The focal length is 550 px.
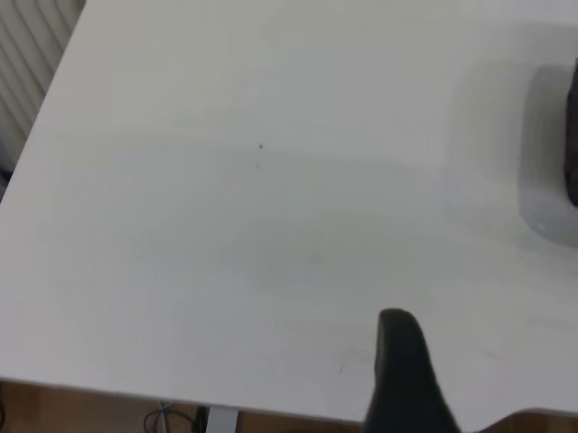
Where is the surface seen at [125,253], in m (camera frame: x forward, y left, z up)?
(0.462, 0.141, -0.026)

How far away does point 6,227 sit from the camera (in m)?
0.476

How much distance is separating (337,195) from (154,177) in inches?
6.46

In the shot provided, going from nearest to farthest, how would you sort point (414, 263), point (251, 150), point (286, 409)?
1. point (286, 409)
2. point (414, 263)
3. point (251, 150)

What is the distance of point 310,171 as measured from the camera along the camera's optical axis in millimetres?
500

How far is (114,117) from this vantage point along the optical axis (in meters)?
0.528

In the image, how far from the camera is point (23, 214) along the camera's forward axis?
1.579ft

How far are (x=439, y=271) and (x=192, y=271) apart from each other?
202 mm

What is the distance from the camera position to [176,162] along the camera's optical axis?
504 millimetres

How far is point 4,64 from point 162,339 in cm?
41.7

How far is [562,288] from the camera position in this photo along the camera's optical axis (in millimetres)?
448

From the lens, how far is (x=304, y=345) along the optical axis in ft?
1.395

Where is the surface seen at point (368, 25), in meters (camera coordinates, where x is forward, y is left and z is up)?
(0.583, -0.077, 0.207)

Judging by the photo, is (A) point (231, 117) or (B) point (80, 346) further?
(A) point (231, 117)

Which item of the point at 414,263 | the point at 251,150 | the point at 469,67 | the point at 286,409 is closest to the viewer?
the point at 286,409

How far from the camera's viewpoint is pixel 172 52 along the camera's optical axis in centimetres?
56.6

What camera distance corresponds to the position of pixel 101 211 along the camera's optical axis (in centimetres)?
48.2

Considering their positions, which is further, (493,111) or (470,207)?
(493,111)

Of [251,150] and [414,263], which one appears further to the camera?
[251,150]

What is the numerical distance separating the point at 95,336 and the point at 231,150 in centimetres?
19.9

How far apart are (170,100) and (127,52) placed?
0.256 ft

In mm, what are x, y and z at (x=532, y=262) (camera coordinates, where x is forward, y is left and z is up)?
(458, -195, -33)

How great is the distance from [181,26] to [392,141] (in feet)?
0.836
